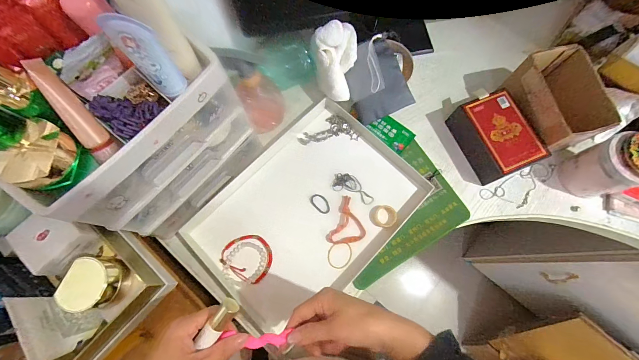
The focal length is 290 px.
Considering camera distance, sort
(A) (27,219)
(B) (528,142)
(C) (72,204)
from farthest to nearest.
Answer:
(B) (528,142), (A) (27,219), (C) (72,204)

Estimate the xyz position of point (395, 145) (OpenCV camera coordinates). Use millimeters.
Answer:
(141, -64, 536)

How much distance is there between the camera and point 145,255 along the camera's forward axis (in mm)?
399

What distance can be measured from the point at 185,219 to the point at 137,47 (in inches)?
12.05

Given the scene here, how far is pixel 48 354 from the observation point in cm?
28.4

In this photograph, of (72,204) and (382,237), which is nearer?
(72,204)

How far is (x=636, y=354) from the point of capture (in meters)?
0.751

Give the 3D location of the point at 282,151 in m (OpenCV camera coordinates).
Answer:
(-0.067, -0.051, 0.523)

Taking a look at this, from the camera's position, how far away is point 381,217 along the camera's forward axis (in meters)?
0.490

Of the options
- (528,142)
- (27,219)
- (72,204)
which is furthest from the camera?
(528,142)

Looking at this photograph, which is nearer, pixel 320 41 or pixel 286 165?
pixel 320 41

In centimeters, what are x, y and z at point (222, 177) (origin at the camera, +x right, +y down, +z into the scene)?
(-16.4, -0.5, 49.2)

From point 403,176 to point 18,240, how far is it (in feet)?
1.732

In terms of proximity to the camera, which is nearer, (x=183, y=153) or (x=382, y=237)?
(x=183, y=153)

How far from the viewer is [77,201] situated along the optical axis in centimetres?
28.7

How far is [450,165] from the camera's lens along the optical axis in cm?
53.8

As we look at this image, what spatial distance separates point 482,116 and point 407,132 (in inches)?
4.87

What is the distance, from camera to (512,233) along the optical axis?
1039mm

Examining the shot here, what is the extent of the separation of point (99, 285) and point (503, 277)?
1216 mm

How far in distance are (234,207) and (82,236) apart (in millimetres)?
214

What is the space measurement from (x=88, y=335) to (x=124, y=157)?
21.3 cm

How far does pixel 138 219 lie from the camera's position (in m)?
0.396

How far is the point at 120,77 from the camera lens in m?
0.299
